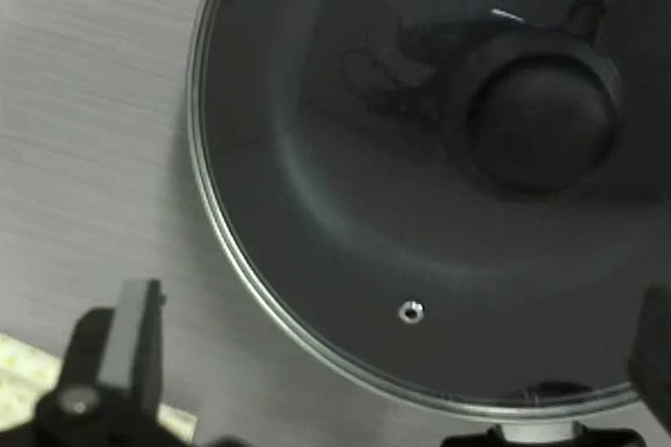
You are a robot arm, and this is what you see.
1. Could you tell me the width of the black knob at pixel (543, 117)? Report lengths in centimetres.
I'd estimate 4.5 cm.
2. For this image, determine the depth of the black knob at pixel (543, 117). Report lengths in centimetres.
The camera is 26.7 cm from the black knob at pixel (543, 117).
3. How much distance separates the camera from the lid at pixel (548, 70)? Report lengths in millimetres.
That's 268 mm.
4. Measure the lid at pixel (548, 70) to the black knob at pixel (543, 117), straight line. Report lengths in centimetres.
Approximately 1.5 cm.
